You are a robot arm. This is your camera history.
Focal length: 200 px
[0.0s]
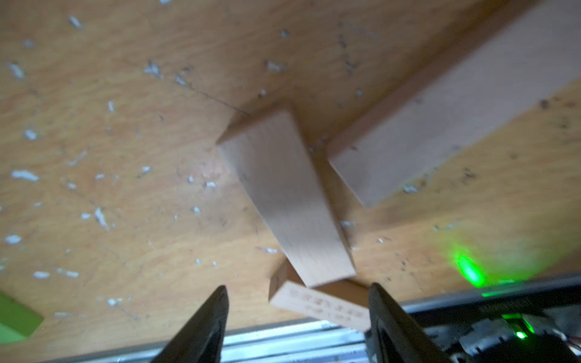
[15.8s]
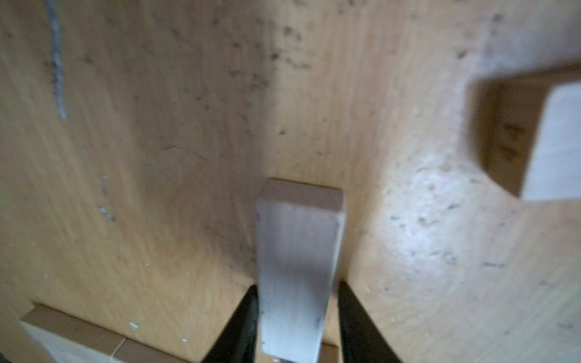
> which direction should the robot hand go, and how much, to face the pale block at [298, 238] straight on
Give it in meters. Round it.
0.00 to the right and 0.04 up
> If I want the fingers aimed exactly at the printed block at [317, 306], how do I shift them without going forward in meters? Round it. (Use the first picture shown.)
0.01 to the right and 0.04 down
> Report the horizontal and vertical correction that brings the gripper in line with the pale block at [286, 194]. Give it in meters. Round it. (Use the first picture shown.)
0.00 to the left and 0.05 up
